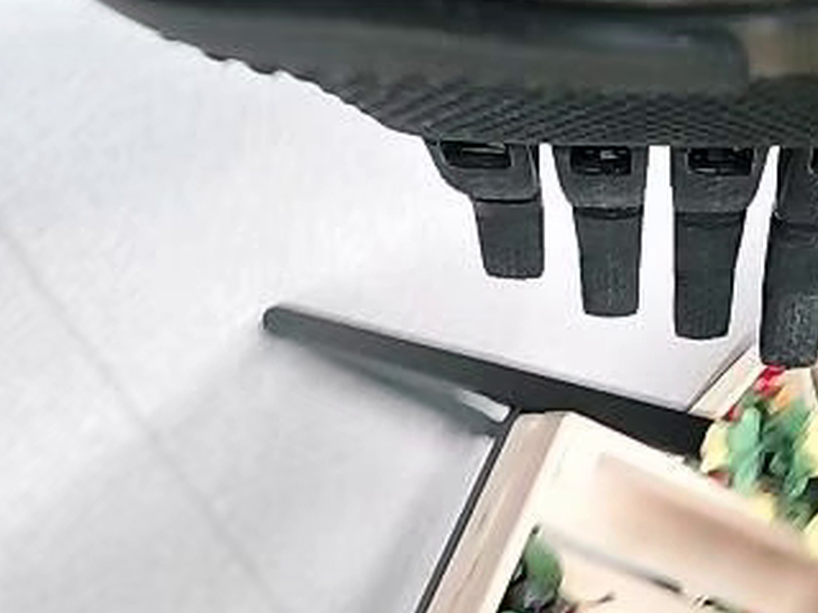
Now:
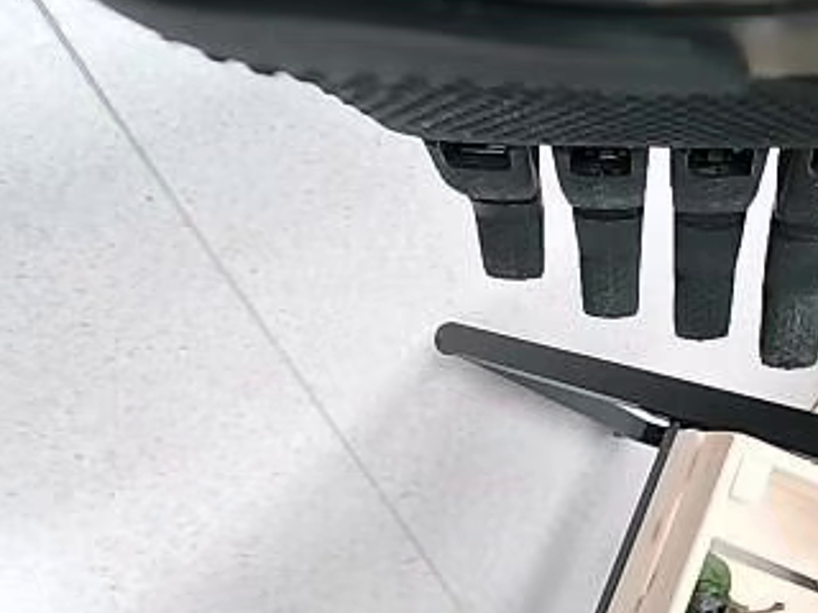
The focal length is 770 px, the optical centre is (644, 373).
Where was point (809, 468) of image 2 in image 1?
[639, 454]
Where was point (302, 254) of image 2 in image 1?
[104, 215]
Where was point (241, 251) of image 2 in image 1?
[26, 206]
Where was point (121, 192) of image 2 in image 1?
out of view
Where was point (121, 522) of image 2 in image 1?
out of view
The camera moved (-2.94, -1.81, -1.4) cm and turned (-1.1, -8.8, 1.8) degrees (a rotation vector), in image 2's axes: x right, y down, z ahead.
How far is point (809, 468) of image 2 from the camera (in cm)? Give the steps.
Same point in image 1: (639, 454)
Lens distortion: small
Corrected for the turn = (639, 454) rotated by (1.1, 8.8, -1.8) degrees = (760, 438)
Parallax in x = 760 - 809 = -49 px
Pixels from centre = 760 - 644 = 116 px
Depth = (focal length * move right - pixels from centre * move ahead) / parallax = (770 * (-2.94) - 116 * (-1.4)) / (-49) = (-2263.8 - (-162.4)) / (-49) = -2101.4 / (-49) = 42.9 cm
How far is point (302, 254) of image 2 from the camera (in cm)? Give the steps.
Same point in image 1: (104, 215)
Lens distortion: small
Corrected for the turn = (104, 215) rotated by (1.1, 8.8, -1.8) degrees = (258, 228)
Parallax in x = 258 - 302 = -44 px
Pixels from centre = 258 - 644 = -386 px
Depth = (focal length * move right - pixels from centre * move ahead) / parallax = (770 * (-2.94) - (-386) * (-1.4)) / (-44) = (-2263.8 - 540.4) / (-44) = -2804.2 / (-44) = 63.7 cm
